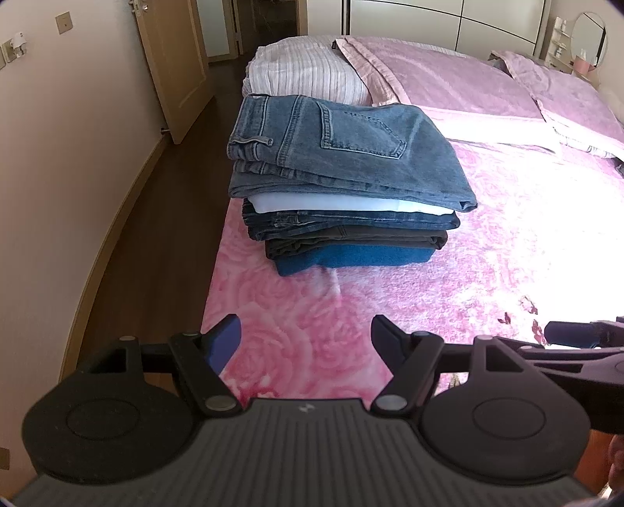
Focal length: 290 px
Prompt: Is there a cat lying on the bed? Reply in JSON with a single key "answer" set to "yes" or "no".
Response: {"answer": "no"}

Prompt: Which of the surface at [83, 275] and the surface at [302, 146] is at the greater distance from the camera?
Response: The surface at [83, 275] is farther.

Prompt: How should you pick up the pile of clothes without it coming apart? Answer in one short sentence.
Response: Support the whole pile from underneath and keep it level as you lift.

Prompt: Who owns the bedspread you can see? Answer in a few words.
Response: Can't tell from the photo.

Prompt: Which is farther out, the surface at [113, 203] or the surface at [355, 124]?
Response: The surface at [113, 203] is the more distant one.

Prompt: depth check: the striped pillow near [308, 78] beyond the door near [172, 59]? Yes or no?
Response: No.

